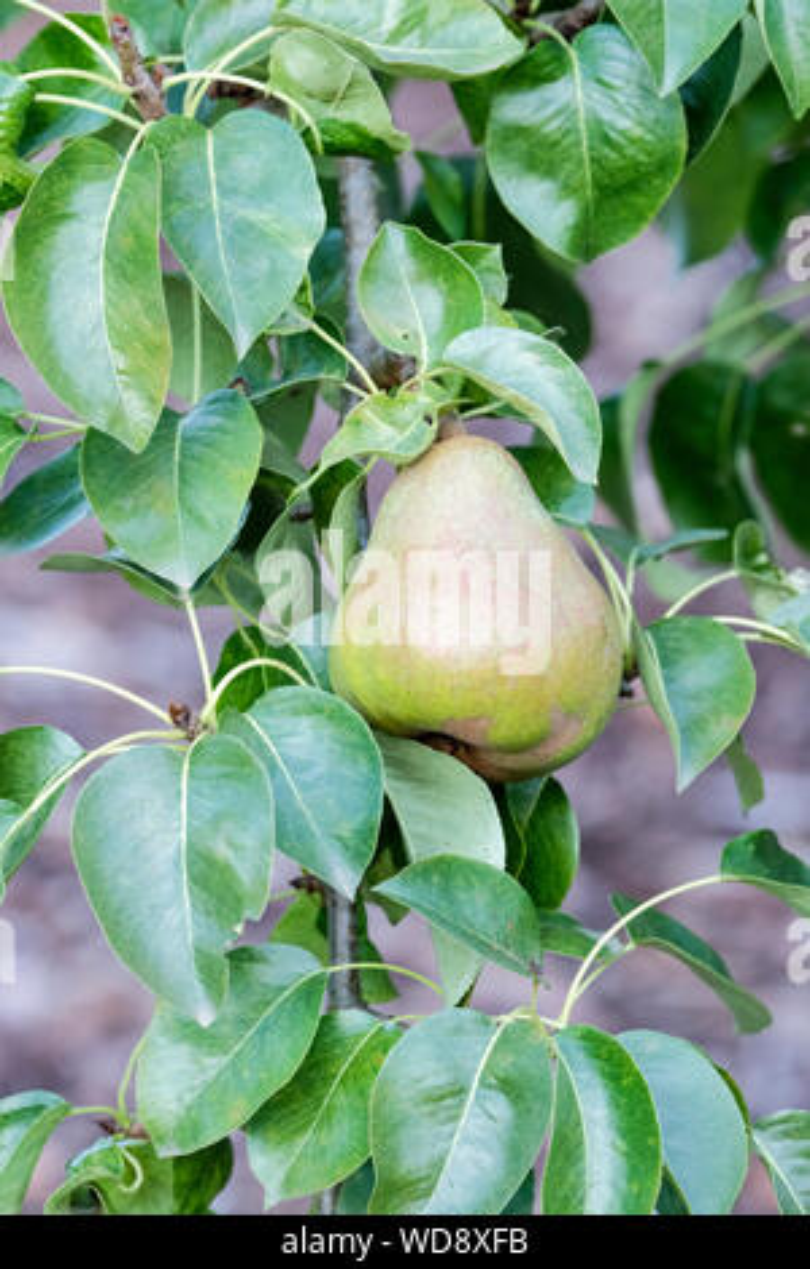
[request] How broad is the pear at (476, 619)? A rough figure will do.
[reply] 8 cm
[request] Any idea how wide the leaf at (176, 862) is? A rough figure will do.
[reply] 5 cm
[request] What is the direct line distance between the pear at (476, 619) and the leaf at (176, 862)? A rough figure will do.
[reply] 10 cm
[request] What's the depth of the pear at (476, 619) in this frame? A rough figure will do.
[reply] 78 cm
